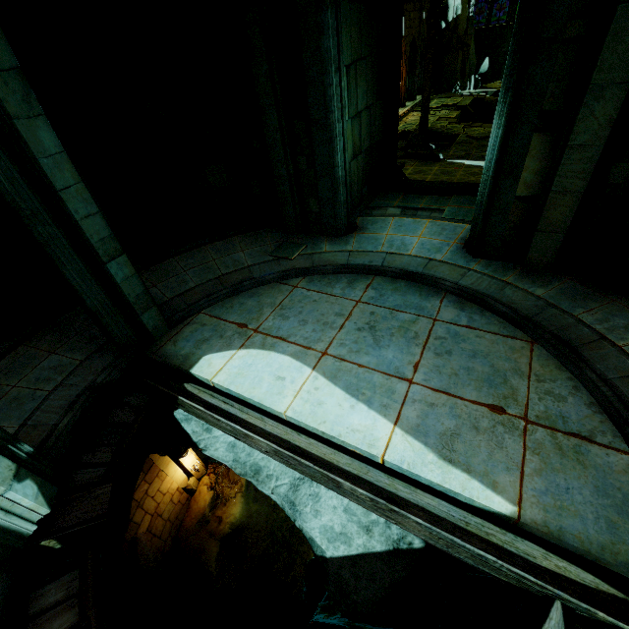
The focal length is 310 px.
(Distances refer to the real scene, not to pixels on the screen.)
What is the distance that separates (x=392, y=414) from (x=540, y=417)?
2031mm

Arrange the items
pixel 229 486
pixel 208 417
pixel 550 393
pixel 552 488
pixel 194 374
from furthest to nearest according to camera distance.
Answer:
pixel 229 486 > pixel 194 374 > pixel 208 417 > pixel 550 393 > pixel 552 488

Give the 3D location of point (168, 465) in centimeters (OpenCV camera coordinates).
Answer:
(-531, 549, 1145)

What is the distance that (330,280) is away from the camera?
7.55 metres

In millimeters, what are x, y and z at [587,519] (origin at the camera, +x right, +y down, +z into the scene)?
(3050, 2292, 3518)

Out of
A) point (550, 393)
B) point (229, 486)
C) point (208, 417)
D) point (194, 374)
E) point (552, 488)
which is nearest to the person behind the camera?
point (552, 488)

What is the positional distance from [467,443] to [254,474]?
13.5 ft

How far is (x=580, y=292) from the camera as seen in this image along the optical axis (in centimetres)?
612

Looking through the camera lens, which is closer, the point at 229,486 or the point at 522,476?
the point at 522,476

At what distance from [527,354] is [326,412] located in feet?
11.5

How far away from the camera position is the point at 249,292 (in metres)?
7.61

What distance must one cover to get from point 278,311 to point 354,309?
1658 mm

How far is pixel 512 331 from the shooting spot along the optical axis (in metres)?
5.67

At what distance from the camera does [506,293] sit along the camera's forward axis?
20.8 feet

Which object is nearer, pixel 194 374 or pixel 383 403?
pixel 383 403

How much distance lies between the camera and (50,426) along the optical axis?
5301 mm

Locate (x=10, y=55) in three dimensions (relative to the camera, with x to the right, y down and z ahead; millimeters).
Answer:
(-3601, -3065, 3723)

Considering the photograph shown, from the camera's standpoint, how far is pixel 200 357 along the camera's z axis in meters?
6.17

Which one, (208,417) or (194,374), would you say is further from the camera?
(194,374)

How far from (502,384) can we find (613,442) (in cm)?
138

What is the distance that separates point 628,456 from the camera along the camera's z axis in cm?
394

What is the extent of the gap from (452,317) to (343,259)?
122 inches

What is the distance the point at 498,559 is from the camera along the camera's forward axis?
11.4 feet
